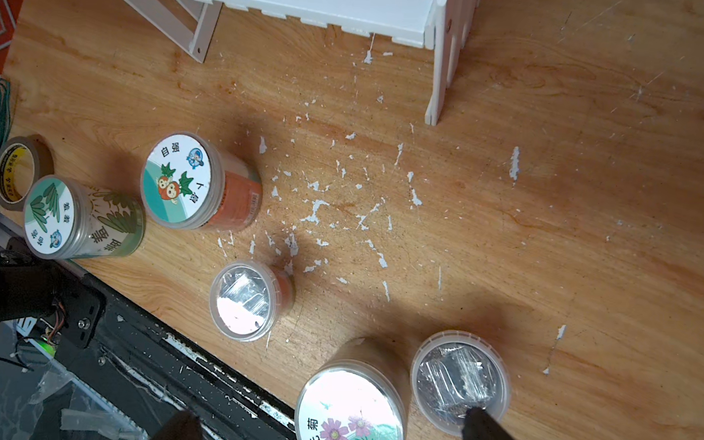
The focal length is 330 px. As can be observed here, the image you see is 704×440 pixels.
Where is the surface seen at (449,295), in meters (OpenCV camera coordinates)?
(0.090, 0.065, 0.313)

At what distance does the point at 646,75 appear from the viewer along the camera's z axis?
29.5cm

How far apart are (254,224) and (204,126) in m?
0.132

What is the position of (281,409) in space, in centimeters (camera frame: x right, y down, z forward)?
(-7.7, 19.1, 34.4)

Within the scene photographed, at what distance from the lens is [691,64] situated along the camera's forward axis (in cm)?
28.9

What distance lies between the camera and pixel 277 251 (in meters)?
0.357

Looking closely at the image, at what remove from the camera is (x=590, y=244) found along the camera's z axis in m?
0.292

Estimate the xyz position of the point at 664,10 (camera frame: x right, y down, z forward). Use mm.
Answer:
(253, -158, 298)

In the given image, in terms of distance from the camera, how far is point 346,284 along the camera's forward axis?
33.6 cm

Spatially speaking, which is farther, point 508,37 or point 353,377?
point 508,37

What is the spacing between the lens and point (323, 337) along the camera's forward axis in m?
0.336

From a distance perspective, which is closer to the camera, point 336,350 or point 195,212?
point 195,212

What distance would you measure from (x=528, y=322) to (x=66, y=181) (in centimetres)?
47.0

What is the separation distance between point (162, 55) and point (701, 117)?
0.547 m

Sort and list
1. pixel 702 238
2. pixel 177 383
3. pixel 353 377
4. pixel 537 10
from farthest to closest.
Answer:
pixel 177 383 → pixel 537 10 → pixel 702 238 → pixel 353 377

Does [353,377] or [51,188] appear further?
[51,188]

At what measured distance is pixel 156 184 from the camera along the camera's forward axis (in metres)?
0.298

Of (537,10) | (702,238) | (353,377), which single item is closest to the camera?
(353,377)

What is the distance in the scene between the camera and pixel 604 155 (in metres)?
0.296

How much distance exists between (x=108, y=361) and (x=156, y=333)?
80 mm

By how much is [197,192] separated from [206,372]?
0.684 ft

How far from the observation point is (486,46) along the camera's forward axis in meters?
0.327

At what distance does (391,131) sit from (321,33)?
0.131 m
